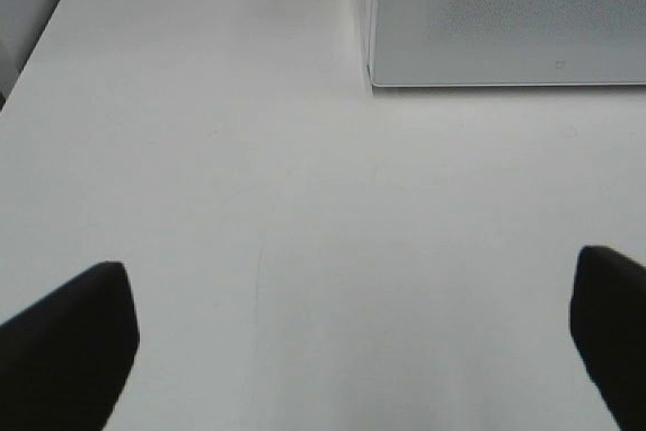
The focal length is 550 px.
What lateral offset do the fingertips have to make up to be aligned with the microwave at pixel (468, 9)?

right by 9.8 centimeters

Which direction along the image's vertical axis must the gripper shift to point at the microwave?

up

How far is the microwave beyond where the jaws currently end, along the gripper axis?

approximately 37.6 centimeters

